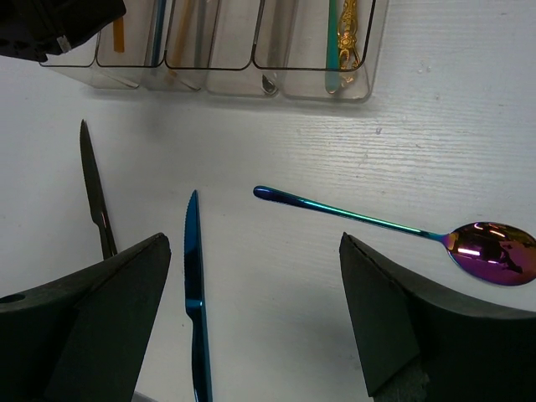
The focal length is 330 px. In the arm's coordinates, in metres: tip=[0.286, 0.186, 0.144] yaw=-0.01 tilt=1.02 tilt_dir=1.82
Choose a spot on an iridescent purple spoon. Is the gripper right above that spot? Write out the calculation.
Iridescent purple spoon: at (492, 251)
Going straight down, the gripper lands at: (321, 238)
Error right in the picture ≈ 0.115 m
Error up in the picture ≈ -0.008 m
Picture right, in the arm's axes = (cos(yaw), sin(yaw)) = (cos(-0.01), sin(-0.01)) = (1.000, -0.010)
Picture up, in the arm's axes = (-sin(yaw), cos(yaw)) = (0.010, 1.000)
Move = error right × picture right + error up × picture up = 0.115 × (1.000, -0.010) + (-0.008) × (0.010, 1.000) = (0.115, -0.009) m
Target = tip + move = (0.286, 0.186) + (0.115, -0.009) = (0.401, 0.177) m
Distance to move = √(0.115² + (-0.009)²) = 0.115 m
Lined up (within 0.02 m)? 0.115 ≥ 0.02, so no
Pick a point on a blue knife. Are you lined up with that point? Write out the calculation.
Blue knife: at (194, 288)
Going straight down, the gripper lands at: (321, 238)
Error right in the picture ≈ -0.123 m
Error up in the picture ≈ -0.049 m
Picture right, in the arm's axes = (cos(yaw), sin(yaw)) = (cos(-0.01), sin(-0.01)) = (1.000, -0.010)
Picture up, in the arm's axes = (-sin(yaw), cos(yaw)) = (0.010, 1.000)
Move = error right × picture right + error up × picture up = -0.123 × (1.000, -0.010) + (-0.049) × (0.010, 1.000) = (-0.123, -0.048) m
Target = tip + move = (0.286, 0.186) + (-0.123, -0.048) = (0.163, 0.138) m
Distance to move = √((-0.123)² + (-0.048)²) = 0.132 m
Lined up (within 0.02 m)? 0.132 ≥ 0.02, so no
